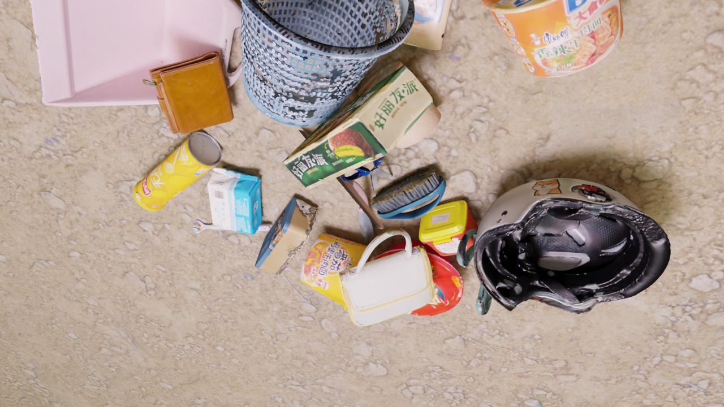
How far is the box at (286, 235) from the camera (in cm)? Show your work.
Edges: (306, 202), (267, 271)
Physical size across the view ≈ 15.8 cm
Size in the image = √((306 - 267)² + (271 - 202)²) = 79 px
Focal length ≈ 520 px
Depth = focal length · physical size / size in the image = 520 · 15.8 / 79 = 104.0 cm
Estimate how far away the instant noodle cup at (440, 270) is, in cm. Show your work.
Edges: (400, 241), (446, 311)
Physical size across the view ≈ 16.6 cm
Size in the image = √((446 - 400)² + (311 - 241)²) = 84 px
Depth = focal length · physical size / size in the image = 520 · 16.6 / 84 = 102.8 cm
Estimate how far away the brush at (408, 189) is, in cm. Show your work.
Edges: (377, 214), (444, 179)
Physical size across the view ≈ 13.2 cm
Size in the image = √((444 - 377)² + (214 - 179)²) = 76 px
Depth = focal length · physical size / size in the image = 520 · 13.2 / 76 = 90.3 cm
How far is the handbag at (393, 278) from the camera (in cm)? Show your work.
Edges: (341, 291), (430, 263)
Physical size across the view ≈ 16.3 cm
Size in the image = √((430 - 341)² + (291 - 263)²) = 93 px
Depth = focal length · physical size / size in the image = 520 · 16.3 / 93 = 91.1 cm
